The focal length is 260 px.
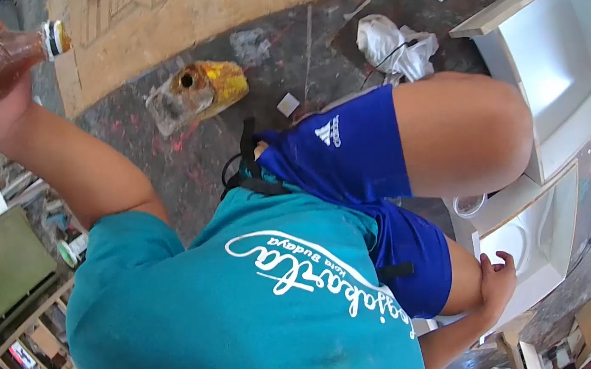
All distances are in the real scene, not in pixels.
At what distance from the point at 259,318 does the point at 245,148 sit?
0.335 m

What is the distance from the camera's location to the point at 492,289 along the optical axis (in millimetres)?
371

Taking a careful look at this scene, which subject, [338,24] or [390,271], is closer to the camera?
[390,271]

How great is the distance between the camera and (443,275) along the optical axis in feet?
1.416

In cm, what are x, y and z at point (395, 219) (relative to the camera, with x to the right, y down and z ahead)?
(20.7, 7.3, 51.2)

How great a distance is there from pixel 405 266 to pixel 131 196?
475 millimetres

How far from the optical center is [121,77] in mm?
332

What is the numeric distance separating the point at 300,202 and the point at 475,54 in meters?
0.635

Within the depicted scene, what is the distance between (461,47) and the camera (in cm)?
53.3

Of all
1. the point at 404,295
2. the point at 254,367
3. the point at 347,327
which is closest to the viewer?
the point at 254,367

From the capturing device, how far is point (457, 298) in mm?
404

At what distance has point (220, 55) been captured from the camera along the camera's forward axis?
25.74 inches

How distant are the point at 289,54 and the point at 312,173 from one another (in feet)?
1.391

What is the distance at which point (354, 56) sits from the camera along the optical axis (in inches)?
24.09

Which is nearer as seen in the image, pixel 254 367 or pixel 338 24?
pixel 254 367

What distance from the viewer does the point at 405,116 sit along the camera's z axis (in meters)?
0.253

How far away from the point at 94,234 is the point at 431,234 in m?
0.560

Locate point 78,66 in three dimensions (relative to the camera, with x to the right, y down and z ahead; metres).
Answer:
(-0.412, -0.222, 0.329)

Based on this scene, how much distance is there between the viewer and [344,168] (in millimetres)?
337

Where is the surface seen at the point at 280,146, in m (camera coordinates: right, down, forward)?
(-0.023, -0.061, 0.414)

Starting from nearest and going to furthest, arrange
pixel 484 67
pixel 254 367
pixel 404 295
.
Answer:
pixel 254 367, pixel 404 295, pixel 484 67

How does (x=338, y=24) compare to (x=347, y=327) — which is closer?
(x=347, y=327)

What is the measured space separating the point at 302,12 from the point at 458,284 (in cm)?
73.6
